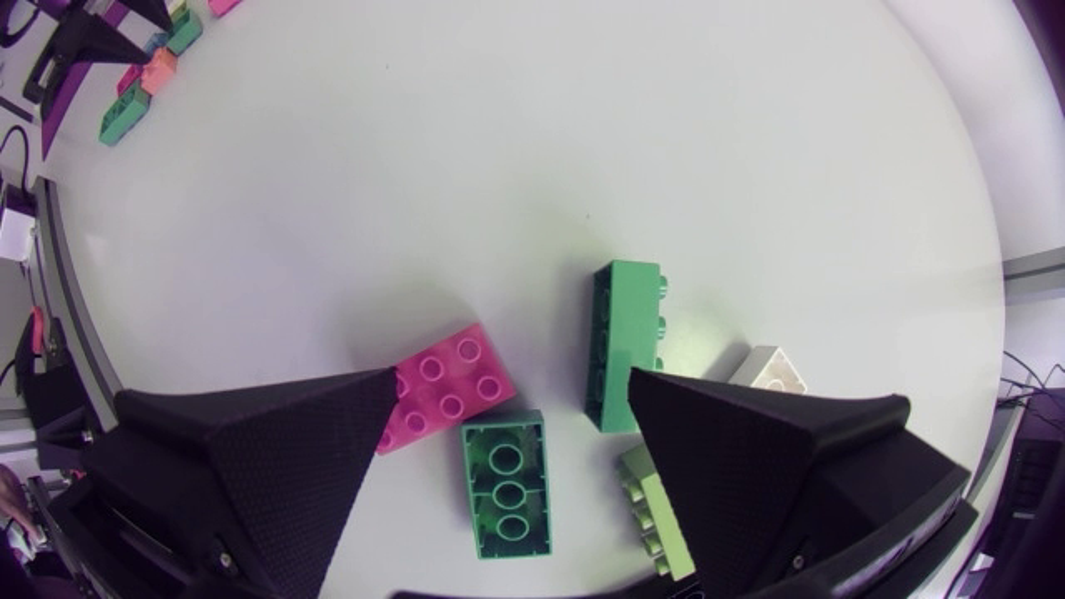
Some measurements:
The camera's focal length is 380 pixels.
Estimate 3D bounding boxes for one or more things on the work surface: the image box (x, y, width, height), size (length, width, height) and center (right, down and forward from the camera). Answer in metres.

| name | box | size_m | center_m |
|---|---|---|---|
| green toy brick | [461, 411, 90, 148] | [0.067, 0.032, 0.025] | [-0.010, 0.077, 0.144] |

